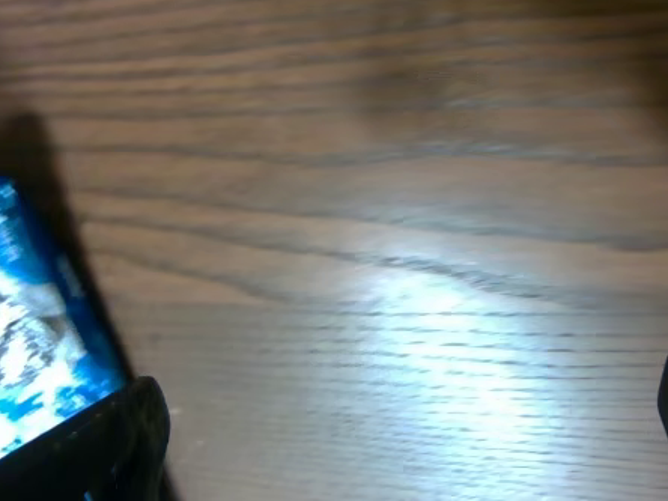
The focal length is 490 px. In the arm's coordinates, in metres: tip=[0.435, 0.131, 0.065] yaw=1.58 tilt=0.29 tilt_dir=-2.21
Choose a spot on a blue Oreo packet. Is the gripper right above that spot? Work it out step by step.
Blue Oreo packet: pixel (33, 366)
Going straight down, the gripper lands at: (450, 278)
Gap right in the picture ≈ -0.155 m
Gap up in the picture ≈ -0.041 m
Picture right, in the arm's axes = (cos(yaw), sin(yaw)) = (cos(1.58), sin(1.58)) = (-0.009, 1.000)
Picture up, in the arm's axes = (-sin(yaw), cos(yaw)) = (-1.000, -0.009)
Move = gap right * picture right + gap up * picture up = -0.155 * (-0.009, 1.000) + (-0.041) * (-1.000, -0.009) = (0.042, -0.155) m
Target = tip + move = (0.435, 0.131) + (0.042, -0.155) = (0.477, -0.024) m
Length of the move = sqrt(0.042^2 + (-0.155)^2) = 0.161 m
Lined up (within 0.02 m)? 0.161 >= 0.02, so no
